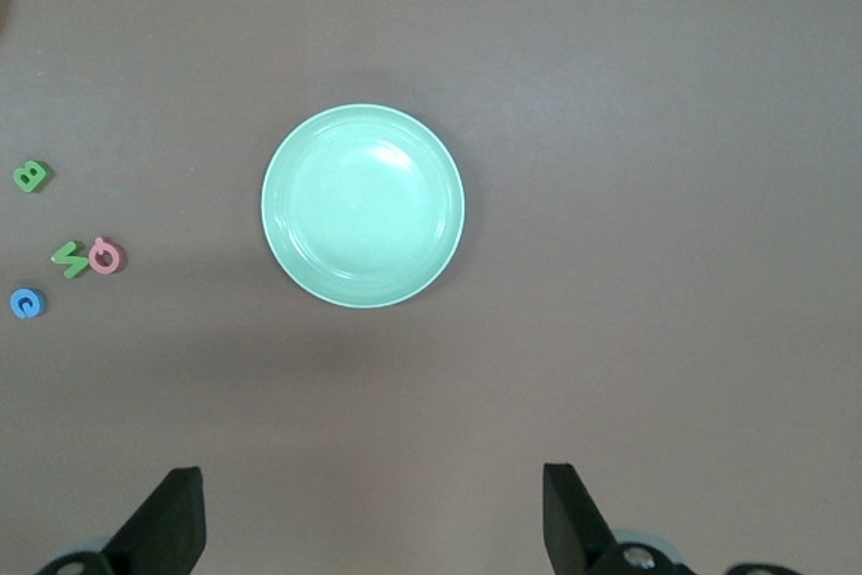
Tell me how the hand must move, in its own frame, to be at the mint green plate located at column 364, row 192. Answer in centimetres. Round it. Use a full sentence.
To bring the fingertips to the mint green plate, the gripper must move 3 centimetres left, 8 centimetres up and 43 centimetres forward.

